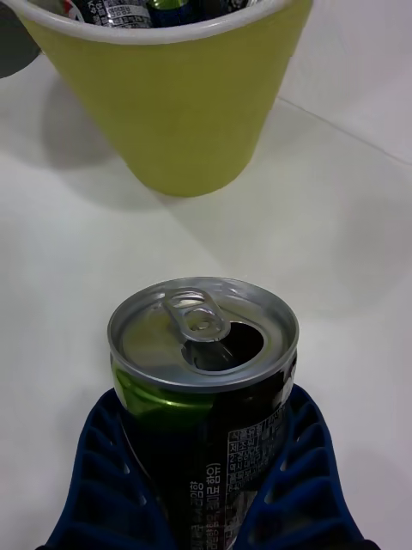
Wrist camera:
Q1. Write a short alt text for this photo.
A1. Blue gripper fingers surround an opened drink can, with a container of more items behind it on a pale surface.

Q2. What is the depth value of pixel (53,505)? Give it in mm. A rough figure will do.
A2. 308 mm

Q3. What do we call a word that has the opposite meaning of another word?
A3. A word with the opposite meaning is called an antonym.

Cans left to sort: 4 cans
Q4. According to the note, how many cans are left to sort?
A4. There are 4 cans left to sort.

Q5. What's farther from the viewpoint: the green bin near (171,103) or pixel (215,131)?
A5. pixel (215,131)

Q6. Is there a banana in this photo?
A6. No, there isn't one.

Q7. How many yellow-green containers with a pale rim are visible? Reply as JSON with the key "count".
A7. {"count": 1}

